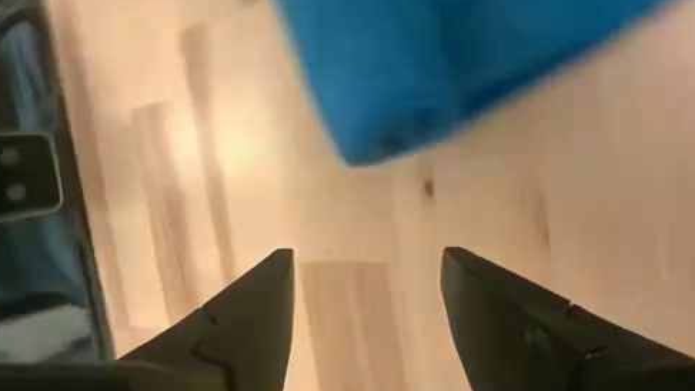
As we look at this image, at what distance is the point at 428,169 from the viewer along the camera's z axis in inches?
5.63

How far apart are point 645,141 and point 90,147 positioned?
9.51 inches

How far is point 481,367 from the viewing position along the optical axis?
8.7 cm

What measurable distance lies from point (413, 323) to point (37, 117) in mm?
221

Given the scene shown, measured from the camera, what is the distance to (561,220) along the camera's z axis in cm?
12.7

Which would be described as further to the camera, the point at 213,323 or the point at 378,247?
the point at 378,247

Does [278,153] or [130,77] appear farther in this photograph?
[130,77]

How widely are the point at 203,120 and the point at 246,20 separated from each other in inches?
1.81

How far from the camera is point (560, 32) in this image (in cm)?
11.7

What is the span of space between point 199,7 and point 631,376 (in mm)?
181

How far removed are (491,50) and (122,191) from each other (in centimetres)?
19.0

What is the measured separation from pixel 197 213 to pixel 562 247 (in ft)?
0.477

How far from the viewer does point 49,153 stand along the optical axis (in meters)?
0.231

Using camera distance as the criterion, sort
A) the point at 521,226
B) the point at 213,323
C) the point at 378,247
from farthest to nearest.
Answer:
the point at 378,247 → the point at 521,226 → the point at 213,323

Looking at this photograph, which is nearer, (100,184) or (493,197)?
(493,197)

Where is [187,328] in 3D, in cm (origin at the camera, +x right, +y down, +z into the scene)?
(-2.3, 1.9, 6.7)

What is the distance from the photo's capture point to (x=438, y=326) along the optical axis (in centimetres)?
15.3

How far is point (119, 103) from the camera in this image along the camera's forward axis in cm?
21.7

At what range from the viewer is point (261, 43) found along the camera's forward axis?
0.166 meters

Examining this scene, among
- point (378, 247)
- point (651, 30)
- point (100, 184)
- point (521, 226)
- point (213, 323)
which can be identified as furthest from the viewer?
point (100, 184)

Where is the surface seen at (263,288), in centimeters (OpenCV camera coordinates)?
(-1.5, 1.6, 8.1)

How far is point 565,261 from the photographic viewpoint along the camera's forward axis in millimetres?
128

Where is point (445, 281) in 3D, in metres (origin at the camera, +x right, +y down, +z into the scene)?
(0.022, 0.019, 0.105)
